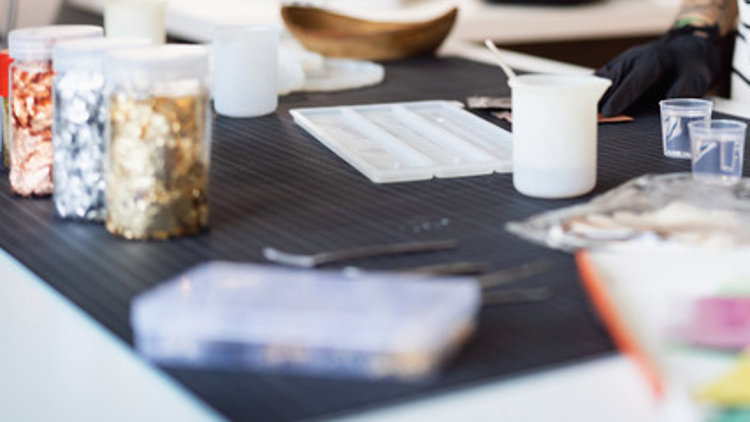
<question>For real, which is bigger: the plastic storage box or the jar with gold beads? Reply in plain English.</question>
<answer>Larger one: the plastic storage box.</answer>
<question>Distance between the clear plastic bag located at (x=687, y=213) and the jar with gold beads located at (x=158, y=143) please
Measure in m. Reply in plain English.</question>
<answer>Estimated: 0.31 metres.</answer>
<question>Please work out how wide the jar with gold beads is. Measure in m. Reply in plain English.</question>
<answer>Best guess: 0.06 metres.</answer>
